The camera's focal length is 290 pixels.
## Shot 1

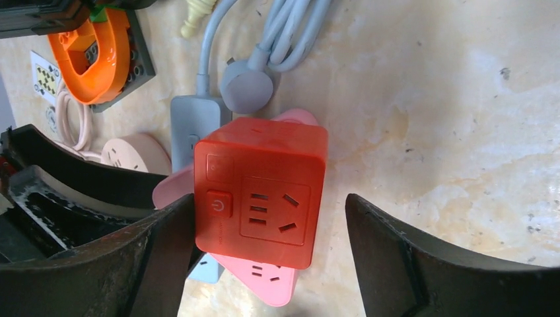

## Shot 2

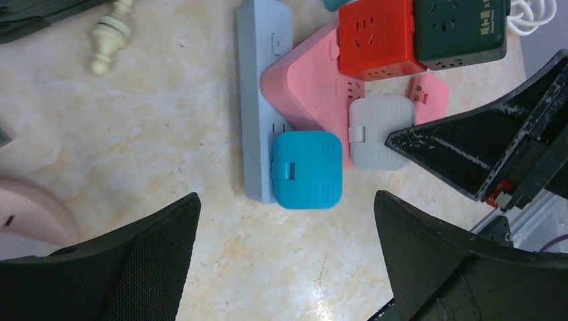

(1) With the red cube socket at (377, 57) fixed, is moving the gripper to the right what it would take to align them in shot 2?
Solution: Yes
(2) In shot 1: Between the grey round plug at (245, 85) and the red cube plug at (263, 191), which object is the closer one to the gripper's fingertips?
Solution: red cube plug
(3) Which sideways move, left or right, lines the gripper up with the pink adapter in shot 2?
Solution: right
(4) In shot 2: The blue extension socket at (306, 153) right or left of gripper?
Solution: right
